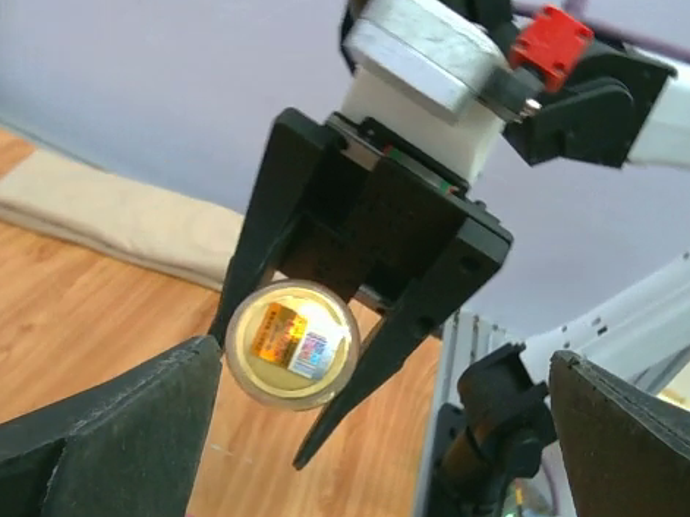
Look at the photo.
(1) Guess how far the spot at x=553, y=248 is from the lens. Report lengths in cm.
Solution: ~73 cm
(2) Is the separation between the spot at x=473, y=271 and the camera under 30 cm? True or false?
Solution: true
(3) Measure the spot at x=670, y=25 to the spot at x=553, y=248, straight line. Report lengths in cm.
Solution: ~28 cm
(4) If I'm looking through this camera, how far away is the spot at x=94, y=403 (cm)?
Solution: ~10 cm
